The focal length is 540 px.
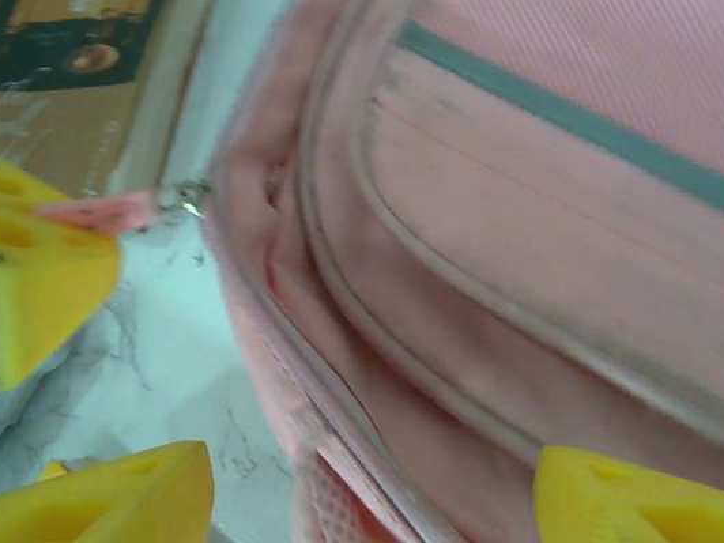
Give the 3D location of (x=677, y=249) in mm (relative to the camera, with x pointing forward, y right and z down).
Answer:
(133, 80, -6)

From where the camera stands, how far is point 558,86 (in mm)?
152

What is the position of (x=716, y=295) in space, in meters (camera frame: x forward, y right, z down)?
(0.129, 0.087, 0.006)

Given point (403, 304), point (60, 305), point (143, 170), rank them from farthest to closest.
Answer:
1. point (143, 170)
2. point (403, 304)
3. point (60, 305)

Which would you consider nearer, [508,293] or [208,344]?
[508,293]

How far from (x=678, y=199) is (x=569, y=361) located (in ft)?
0.167

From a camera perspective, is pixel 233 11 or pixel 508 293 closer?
pixel 508 293

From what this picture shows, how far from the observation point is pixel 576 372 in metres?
0.135

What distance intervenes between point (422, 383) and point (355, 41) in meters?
0.112

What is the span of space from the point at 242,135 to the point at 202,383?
0.387 ft

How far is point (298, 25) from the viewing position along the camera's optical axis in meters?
0.183

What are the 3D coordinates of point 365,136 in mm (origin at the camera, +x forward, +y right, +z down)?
(158, 1, -40)

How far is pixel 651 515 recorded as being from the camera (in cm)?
7.0

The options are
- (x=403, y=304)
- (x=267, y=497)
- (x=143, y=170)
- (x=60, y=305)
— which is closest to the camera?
(x=60, y=305)

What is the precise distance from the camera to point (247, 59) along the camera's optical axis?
0.267 m

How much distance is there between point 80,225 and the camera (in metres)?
0.131

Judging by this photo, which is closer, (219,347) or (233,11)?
(219,347)

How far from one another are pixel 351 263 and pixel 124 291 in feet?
0.481

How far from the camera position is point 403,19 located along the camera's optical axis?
0.550 ft

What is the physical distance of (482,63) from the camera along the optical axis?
0.158 metres

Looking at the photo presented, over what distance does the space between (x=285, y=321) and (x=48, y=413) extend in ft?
0.579

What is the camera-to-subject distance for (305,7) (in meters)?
0.186

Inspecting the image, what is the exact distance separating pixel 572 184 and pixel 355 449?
8.9 centimetres
